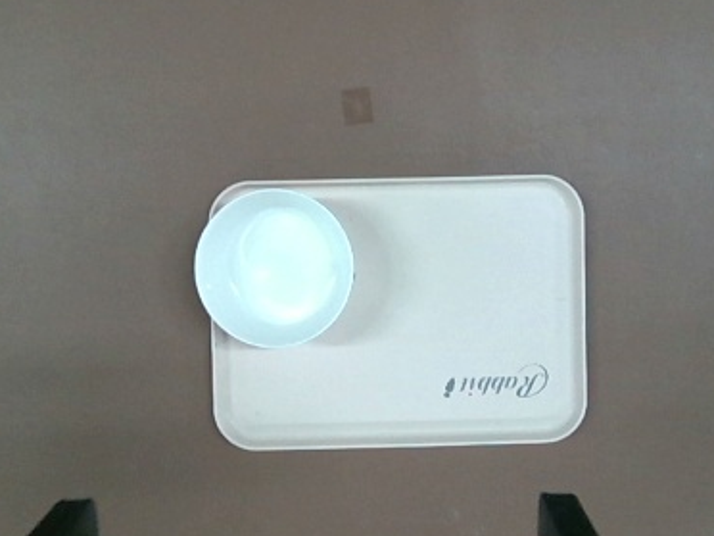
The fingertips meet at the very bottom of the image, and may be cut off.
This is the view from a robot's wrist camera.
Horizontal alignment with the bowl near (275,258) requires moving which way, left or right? left
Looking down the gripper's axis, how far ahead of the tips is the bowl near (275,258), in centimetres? 43.1cm
